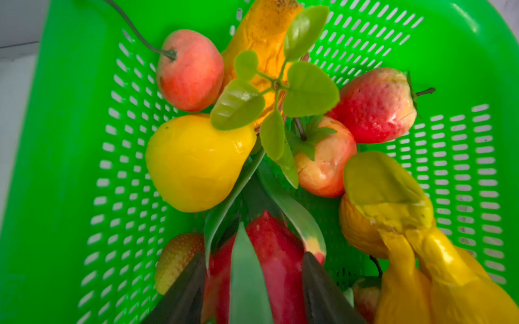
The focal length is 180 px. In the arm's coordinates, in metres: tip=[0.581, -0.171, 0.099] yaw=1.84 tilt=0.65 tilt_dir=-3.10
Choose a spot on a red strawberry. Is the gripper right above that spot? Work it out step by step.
Red strawberry: at (186, 244)
Going straight down, the gripper lands at: (253, 265)
Offset right in the picture ≈ -0.041 m
Offset up in the picture ≈ 0.000 m
Picture right, in the arm's axes = (cos(yaw), sin(yaw)) = (cos(1.84), sin(1.84)) = (-0.266, 0.964)
Picture up, in the arm's axes = (-sin(yaw), cos(yaw)) = (-0.964, -0.266)
Move = offset right × picture right + offset up × picture up = -0.041 × (-0.266, 0.964) + 0.000 × (-0.964, -0.266) = (0.011, -0.040) m
Goal = tip + move = (0.581, -0.171) + (0.011, -0.040) = (0.592, -0.211) m
Distance to move = √(0.011² + (-0.040)²) = 0.041 m
Lined up (within 0.02 m)? 0.041 ≥ 0.02, so no
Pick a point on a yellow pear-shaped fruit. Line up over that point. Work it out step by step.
Yellow pear-shaped fruit: at (195, 155)
Going straight down, the gripper lands at: (253, 265)
Offset right in the picture ≈ -0.031 m
Offset up in the picture ≈ 0.052 m
Picture right, in the arm's axes = (cos(yaw), sin(yaw)) = (cos(1.84), sin(1.84)) = (-0.266, 0.964)
Picture up, in the arm's axes = (-sin(yaw), cos(yaw)) = (-0.964, -0.266)
Move = offset right × picture right + offset up × picture up = -0.031 × (-0.266, 0.964) + 0.052 × (-0.964, -0.266) = (-0.042, -0.044) m
Goal = tip + move = (0.581, -0.171) + (-0.042, -0.044) = (0.539, -0.215) m
Distance to move = √((-0.042)² + (-0.044)²) = 0.061 m
Already lined up (within 0.02 m)? 0.061 ≥ 0.02, so no
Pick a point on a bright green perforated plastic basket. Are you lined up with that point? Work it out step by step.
Bright green perforated plastic basket: at (90, 224)
Going straight down, the gripper lands at: (253, 265)
Offset right in the picture ≈ -0.072 m
Offset up in the picture ≈ 0.022 m
Picture right, in the arm's axes = (cos(yaw), sin(yaw)) = (cos(1.84), sin(1.84)) = (-0.266, 0.964)
Picture up, in the arm's axes = (-sin(yaw), cos(yaw)) = (-0.964, -0.266)
Move = offset right × picture right + offset up × picture up = -0.072 × (-0.266, 0.964) + 0.022 × (-0.964, -0.266) = (-0.002, -0.075) m
Goal = tip + move = (0.581, -0.171) + (-0.002, -0.075) = (0.579, -0.246) m
Distance to move = √((-0.002)² + (-0.075)²) = 0.075 m
Lined up (within 0.02 m)? 0.075 ≥ 0.02, so no
